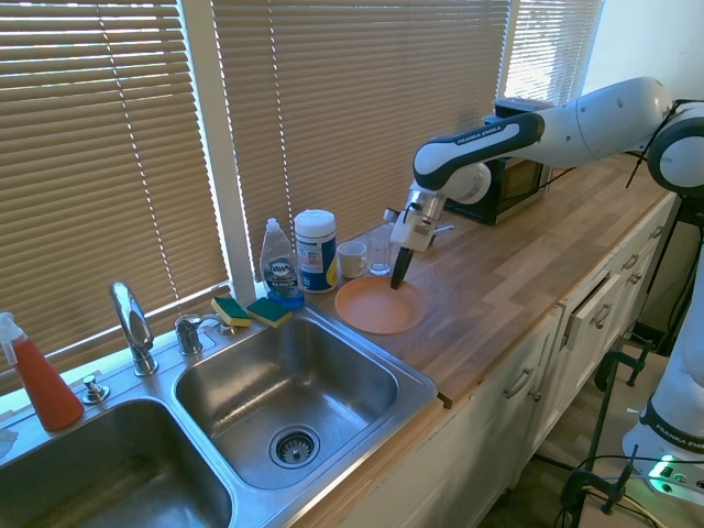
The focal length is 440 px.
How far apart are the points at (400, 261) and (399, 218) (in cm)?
11.8
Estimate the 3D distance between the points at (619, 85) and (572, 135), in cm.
9.4
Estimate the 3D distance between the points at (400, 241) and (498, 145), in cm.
26.8
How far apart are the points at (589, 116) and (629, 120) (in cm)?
5.6
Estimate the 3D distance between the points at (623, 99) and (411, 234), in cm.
43.5
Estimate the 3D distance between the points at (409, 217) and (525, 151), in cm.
25.9
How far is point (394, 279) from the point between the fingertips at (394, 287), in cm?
2.1
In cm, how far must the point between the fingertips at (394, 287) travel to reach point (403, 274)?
3.8
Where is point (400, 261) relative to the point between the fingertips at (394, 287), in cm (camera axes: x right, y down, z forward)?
1.3, -6.1, -2.4
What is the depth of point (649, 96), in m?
0.647
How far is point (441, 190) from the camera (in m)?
0.866
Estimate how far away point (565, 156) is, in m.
0.739
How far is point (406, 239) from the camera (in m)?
0.918
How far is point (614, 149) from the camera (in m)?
0.700
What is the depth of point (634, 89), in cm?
65.7
